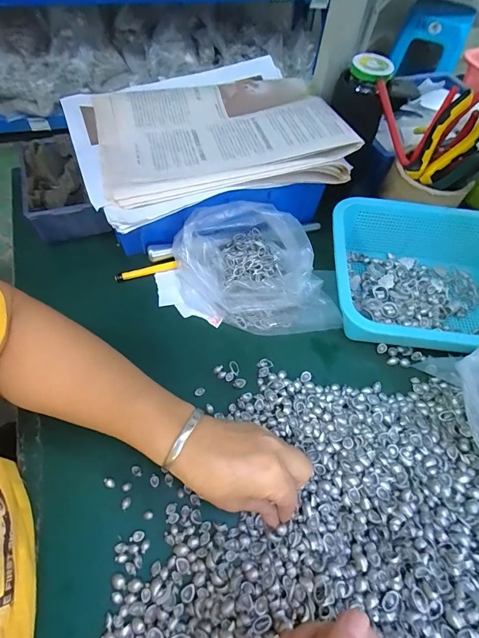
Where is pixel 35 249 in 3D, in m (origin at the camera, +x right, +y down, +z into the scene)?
(-0.258, -0.088, 0.443)

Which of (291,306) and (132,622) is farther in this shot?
(291,306)

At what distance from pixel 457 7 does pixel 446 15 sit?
0.136 ft

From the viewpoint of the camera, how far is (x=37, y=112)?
1718mm

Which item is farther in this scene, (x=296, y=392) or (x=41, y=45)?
(x=41, y=45)

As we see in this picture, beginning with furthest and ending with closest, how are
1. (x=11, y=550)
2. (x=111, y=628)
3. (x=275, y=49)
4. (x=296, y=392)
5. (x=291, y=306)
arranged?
(x=275, y=49)
(x=291, y=306)
(x=296, y=392)
(x=111, y=628)
(x=11, y=550)

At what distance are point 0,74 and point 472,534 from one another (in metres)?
2.37

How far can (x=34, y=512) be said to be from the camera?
0.972 ft

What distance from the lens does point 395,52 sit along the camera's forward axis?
1.59 m

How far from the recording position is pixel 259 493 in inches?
9.98

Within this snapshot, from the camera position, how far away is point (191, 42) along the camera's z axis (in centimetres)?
159.8

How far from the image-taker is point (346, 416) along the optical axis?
349mm

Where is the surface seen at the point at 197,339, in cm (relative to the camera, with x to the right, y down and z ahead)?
(-4.9, 2.5, 40.3)

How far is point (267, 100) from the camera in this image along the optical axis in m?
0.45

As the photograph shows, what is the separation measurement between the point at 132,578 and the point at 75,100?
0.53 metres

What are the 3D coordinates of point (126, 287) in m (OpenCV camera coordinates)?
(-0.141, -0.038, 0.434)

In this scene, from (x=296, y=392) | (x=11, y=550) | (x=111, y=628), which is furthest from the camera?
(x=296, y=392)

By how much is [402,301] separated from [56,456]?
42.1cm

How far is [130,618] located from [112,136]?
1.591ft

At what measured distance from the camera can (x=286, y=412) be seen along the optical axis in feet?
1.16

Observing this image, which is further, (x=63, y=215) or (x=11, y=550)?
(x=63, y=215)

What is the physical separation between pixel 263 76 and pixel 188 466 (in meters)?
0.51

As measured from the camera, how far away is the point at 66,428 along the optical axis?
1.111 ft
